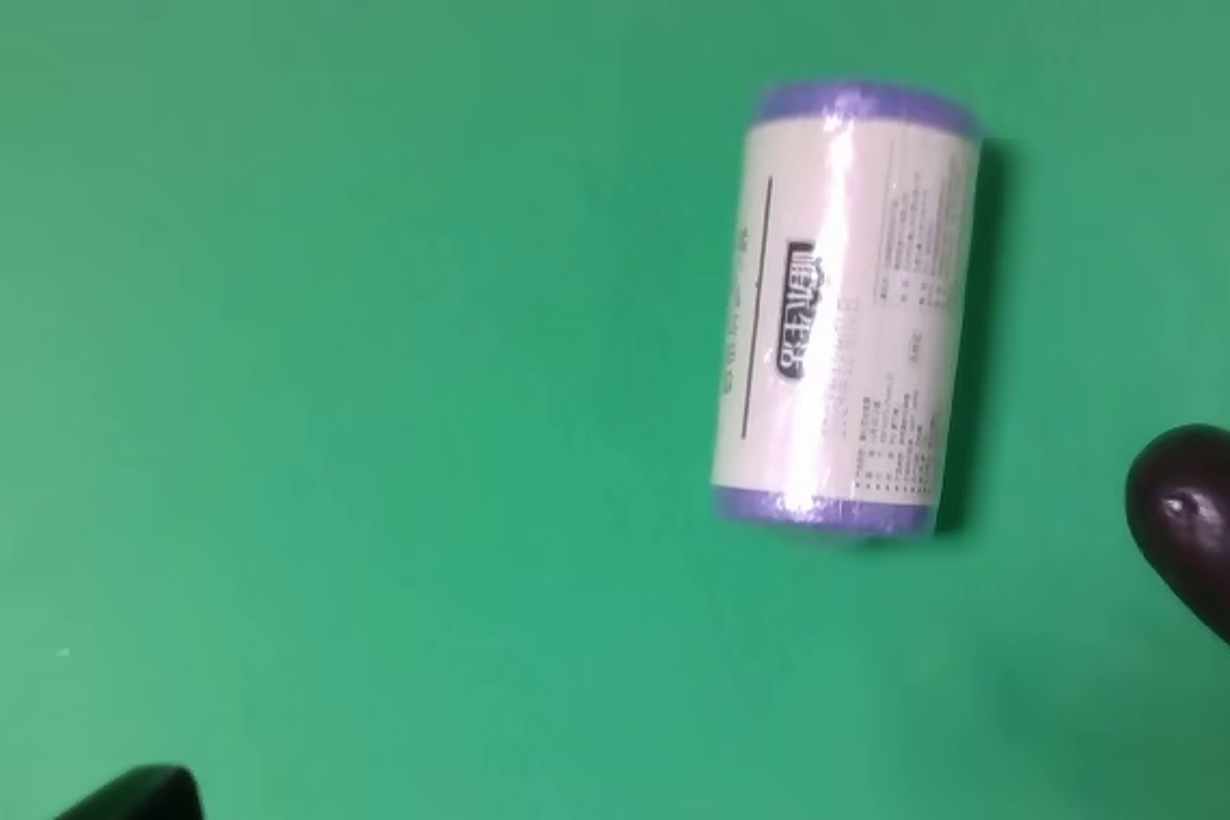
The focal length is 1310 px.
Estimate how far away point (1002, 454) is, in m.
0.395
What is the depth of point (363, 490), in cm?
40.5
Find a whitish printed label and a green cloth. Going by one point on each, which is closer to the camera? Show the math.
Whitish printed label: at (846, 301), depth ≈ 33.4 cm
Green cloth: at (564, 754), depth ≈ 40.7 cm
Compare the depths: 33.4 < 40.7
Answer: whitish printed label
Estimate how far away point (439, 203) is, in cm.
39.8
